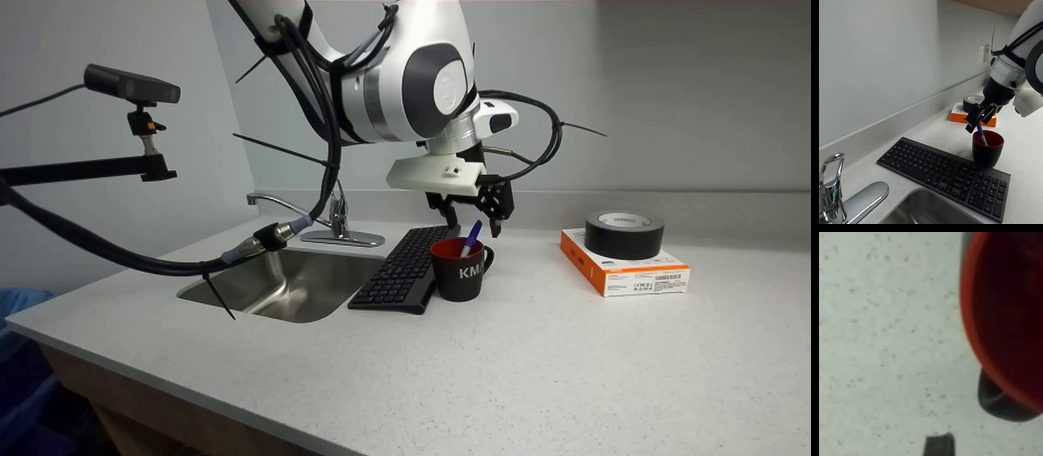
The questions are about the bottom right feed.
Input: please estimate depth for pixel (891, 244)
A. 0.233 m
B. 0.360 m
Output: A
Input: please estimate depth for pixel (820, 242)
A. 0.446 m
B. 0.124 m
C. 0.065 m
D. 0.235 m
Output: D
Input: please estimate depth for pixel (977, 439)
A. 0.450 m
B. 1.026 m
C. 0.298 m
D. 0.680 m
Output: C
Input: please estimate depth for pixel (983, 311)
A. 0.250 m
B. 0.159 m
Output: B
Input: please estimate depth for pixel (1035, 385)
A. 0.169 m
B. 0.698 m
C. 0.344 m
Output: A
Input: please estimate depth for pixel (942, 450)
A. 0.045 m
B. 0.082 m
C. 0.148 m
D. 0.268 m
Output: C
